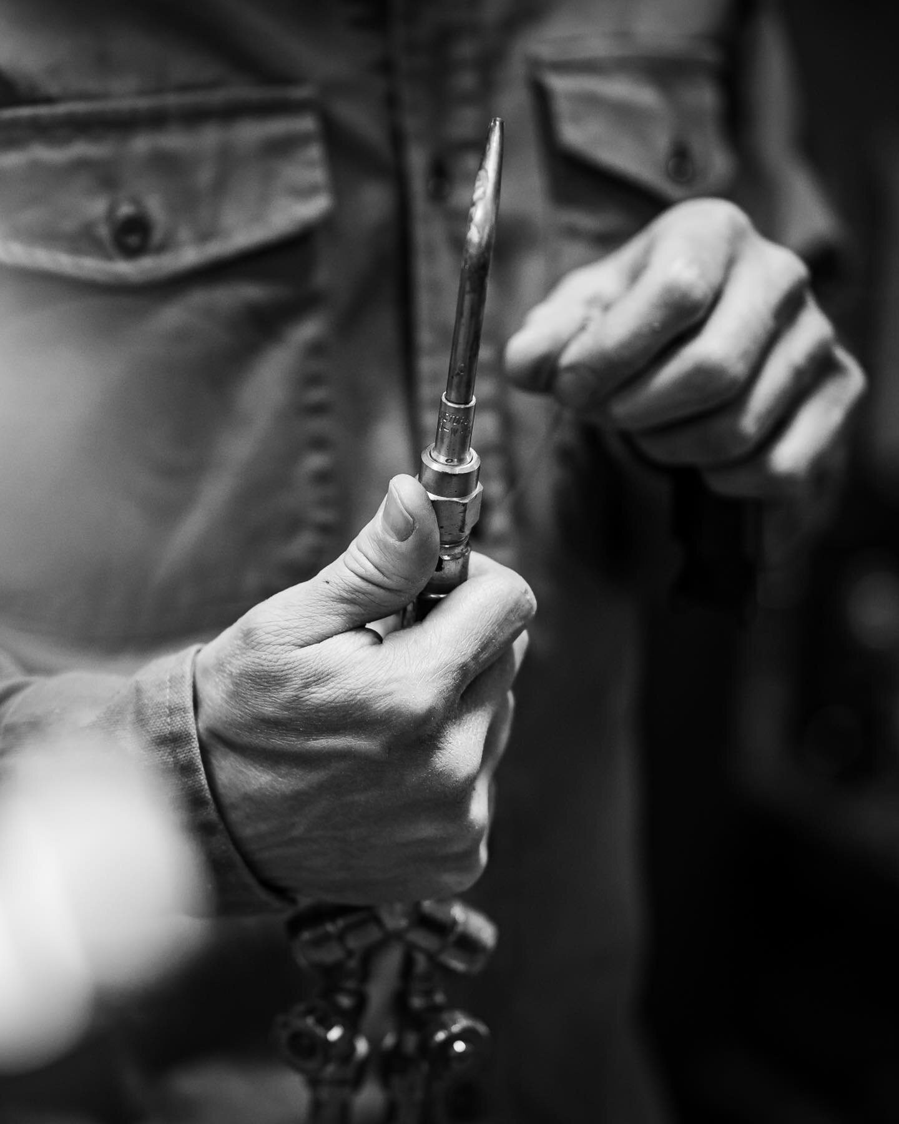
The Euclidean distance from the metal fitting at bottom of torch at <453, 494> to the welding torch at <460, 400> measures 28 millimeters.
Looking through the camera, the shirt cuff is about 527 millimeters away.
For pixel <285, 514> versus the chest pocket at <627, 136>, closer to the camera is pixel <285, 514>.
